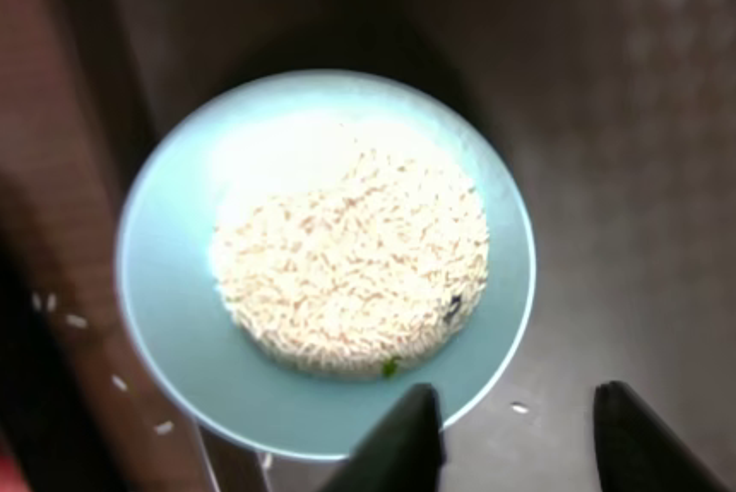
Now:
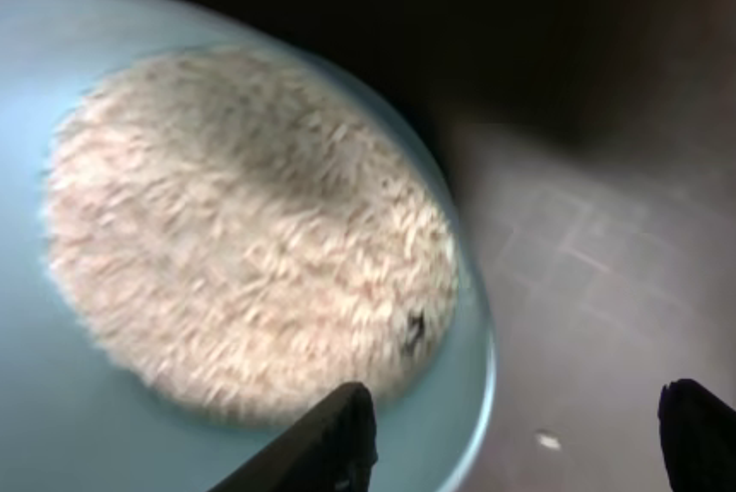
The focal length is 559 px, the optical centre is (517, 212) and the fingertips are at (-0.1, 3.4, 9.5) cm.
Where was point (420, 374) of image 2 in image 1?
[452, 336]
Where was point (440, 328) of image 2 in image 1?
[471, 305]
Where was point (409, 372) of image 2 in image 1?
[446, 334]
